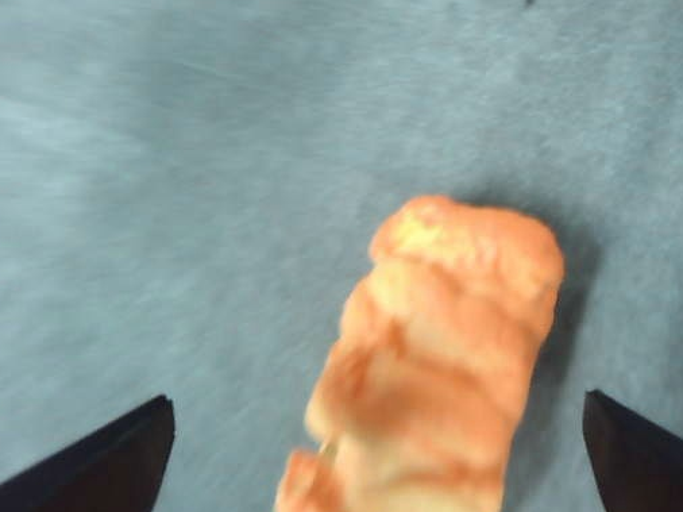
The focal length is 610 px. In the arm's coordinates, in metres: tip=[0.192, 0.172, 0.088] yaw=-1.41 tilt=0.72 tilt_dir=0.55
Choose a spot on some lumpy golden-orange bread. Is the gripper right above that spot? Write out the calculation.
Lumpy golden-orange bread: at (416, 404)
Where the gripper would land: (423, 420)
Offset right in the image ≈ -0.002 m
Offset up in the image ≈ 0.004 m
Image right, in the arm's axes = (cos(yaw), sin(yaw)) = (cos(-1.41), sin(-1.41)) = (0.160, -0.987)
Image up, in the arm's axes = (-sin(yaw), cos(yaw)) = (0.987, 0.160)
Move = offset right × image right + offset up × image up = -0.002 × (0.160, -0.987) + 0.004 × (0.987, 0.160) = (0.004, 0.003) m
Goal = tip + move = (0.192, 0.172) + (0.004, 0.003) = (0.196, 0.175) m
Length of the move = √(0.004² + 0.003²) = 0.005 m
Lined up (within 0.02 m)? 0.005 < 0.02, so yes
